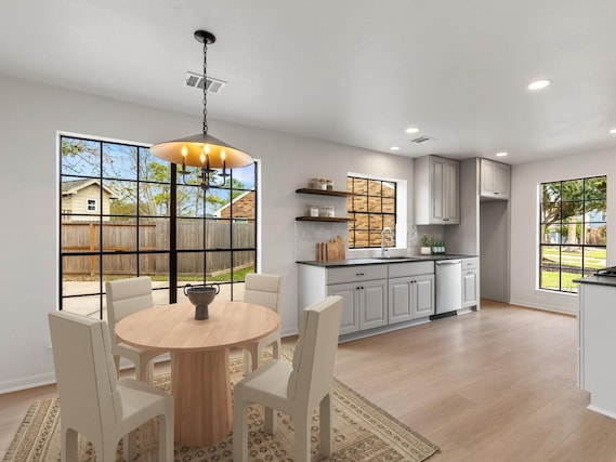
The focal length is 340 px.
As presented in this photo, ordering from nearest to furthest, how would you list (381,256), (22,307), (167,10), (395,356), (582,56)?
1. (167,10)
2. (582,56)
3. (22,307)
4. (395,356)
5. (381,256)

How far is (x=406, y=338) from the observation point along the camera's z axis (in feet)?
13.1

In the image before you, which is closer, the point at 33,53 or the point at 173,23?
the point at 173,23

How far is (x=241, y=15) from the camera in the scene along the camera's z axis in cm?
194

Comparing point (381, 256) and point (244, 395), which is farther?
point (381, 256)

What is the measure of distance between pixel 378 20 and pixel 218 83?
1.43m

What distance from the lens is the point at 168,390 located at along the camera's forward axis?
2732mm

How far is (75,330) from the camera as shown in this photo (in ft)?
4.70

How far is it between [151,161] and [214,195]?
0.72 m

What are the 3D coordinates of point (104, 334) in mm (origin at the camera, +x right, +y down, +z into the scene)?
(-852, 436, 1443)

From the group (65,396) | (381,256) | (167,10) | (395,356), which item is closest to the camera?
(65,396)

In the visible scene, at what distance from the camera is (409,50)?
7.42ft

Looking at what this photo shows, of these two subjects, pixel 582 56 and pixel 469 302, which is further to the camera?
pixel 469 302

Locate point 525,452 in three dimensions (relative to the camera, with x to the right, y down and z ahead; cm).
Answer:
(126, 128, 189)

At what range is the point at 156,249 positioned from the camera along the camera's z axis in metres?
3.49

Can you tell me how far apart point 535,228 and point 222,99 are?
17.1 feet

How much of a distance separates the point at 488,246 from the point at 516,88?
3.99 metres

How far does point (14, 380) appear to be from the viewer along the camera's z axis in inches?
110

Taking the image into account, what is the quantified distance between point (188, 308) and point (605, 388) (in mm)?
3007

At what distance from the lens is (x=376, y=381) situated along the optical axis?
9.35 feet

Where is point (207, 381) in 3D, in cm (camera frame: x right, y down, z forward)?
(-60, 91, 205)

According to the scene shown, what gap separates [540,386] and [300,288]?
2.54 meters

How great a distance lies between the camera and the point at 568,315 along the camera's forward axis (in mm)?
4916
